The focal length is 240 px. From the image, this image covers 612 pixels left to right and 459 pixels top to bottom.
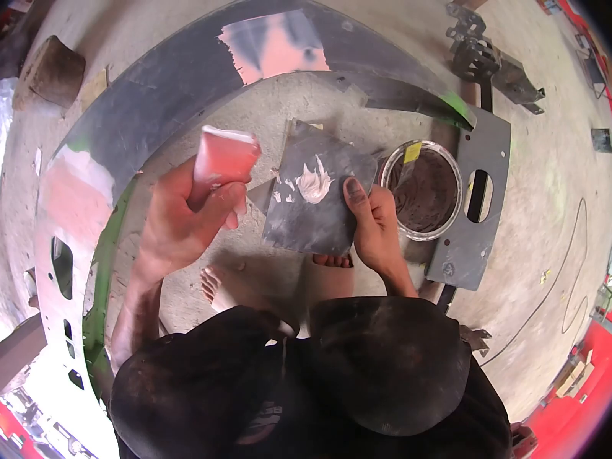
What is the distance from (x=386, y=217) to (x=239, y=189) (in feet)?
0.483

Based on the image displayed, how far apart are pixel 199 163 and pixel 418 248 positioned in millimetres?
560

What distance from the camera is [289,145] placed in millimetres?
237

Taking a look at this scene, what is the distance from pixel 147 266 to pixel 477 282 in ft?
2.161

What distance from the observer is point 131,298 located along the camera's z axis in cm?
19.1

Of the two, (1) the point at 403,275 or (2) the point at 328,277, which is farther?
(2) the point at 328,277

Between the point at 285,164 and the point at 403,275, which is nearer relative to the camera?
the point at 285,164

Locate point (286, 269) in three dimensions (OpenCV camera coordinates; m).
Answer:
(-0.047, 0.098, 0.576)

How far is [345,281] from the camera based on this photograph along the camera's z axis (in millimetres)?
555

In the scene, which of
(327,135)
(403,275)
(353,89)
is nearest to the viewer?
(327,135)

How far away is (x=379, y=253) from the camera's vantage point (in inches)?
9.34

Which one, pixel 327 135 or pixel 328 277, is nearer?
pixel 327 135

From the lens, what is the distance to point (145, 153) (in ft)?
0.816

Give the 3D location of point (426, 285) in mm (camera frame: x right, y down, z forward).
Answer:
(346, 157, 597)

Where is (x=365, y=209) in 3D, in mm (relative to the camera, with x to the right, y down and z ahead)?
(57, -19, 224)

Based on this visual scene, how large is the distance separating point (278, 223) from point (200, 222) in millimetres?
95

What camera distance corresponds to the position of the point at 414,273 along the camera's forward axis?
23.55 inches

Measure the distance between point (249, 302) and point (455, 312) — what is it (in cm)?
64.9

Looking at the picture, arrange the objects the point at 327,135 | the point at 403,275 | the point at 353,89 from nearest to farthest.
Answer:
the point at 327,135 < the point at 403,275 < the point at 353,89

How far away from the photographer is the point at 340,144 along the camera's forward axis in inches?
8.99

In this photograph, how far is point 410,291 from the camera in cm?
27.9

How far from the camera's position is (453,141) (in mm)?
495

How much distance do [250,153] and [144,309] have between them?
20.8 centimetres
